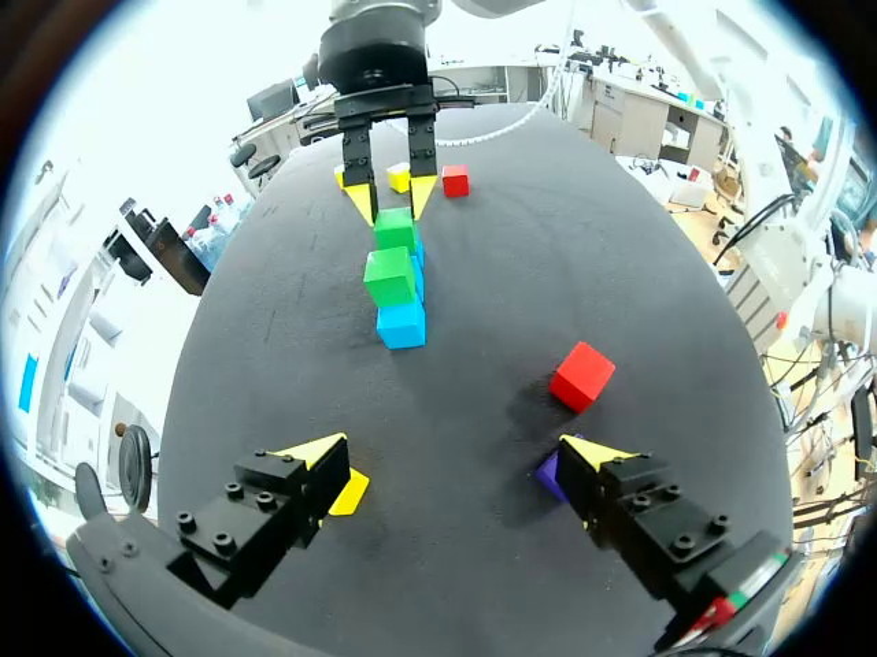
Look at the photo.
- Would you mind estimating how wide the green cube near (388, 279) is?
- About 3.3 centimetres
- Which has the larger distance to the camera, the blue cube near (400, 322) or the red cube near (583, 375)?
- The blue cube
